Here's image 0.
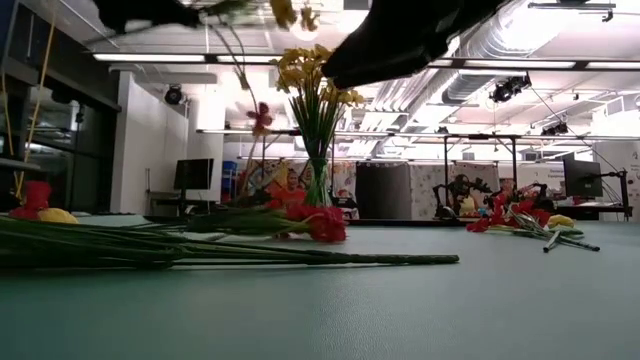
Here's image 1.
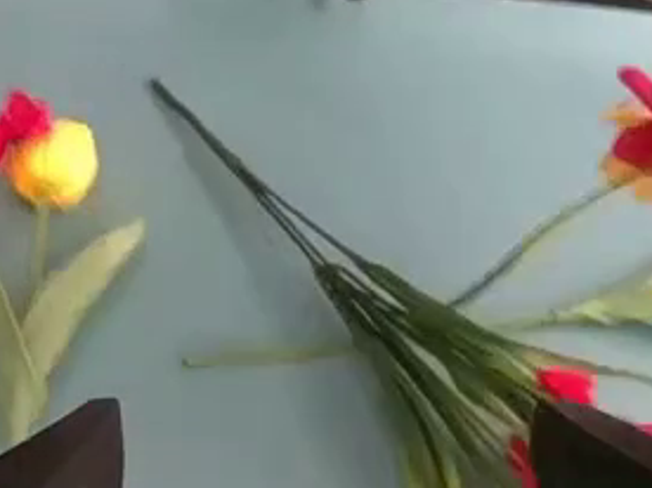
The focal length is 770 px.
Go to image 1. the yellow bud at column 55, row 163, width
1.5 inches
